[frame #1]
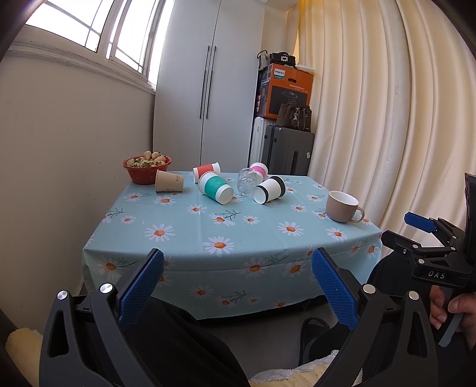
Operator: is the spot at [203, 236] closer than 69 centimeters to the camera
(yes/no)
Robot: Yes
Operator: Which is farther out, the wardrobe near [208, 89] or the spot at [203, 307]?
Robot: The wardrobe near [208, 89]
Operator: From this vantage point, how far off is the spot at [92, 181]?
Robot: 66.4 centimeters
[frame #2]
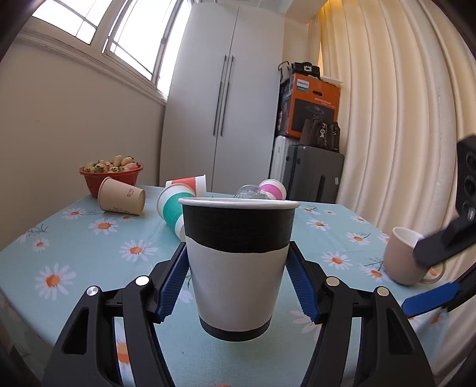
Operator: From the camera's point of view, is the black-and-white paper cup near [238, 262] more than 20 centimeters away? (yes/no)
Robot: No
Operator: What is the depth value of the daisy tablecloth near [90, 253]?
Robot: 18.2 centimeters
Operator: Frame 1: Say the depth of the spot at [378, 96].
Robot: 75.6 centimeters
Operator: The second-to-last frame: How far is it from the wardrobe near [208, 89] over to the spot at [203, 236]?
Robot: 164.8 centimeters
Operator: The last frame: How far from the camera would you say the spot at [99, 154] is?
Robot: 70.4 centimeters
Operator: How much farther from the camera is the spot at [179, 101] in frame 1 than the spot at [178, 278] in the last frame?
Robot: 144.6 centimeters
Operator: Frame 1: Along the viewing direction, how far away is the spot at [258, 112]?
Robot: 170.7 centimeters
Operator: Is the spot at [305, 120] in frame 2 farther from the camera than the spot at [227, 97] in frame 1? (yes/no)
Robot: No
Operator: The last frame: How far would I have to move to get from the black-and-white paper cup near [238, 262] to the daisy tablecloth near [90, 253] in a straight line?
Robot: 23.1 centimeters
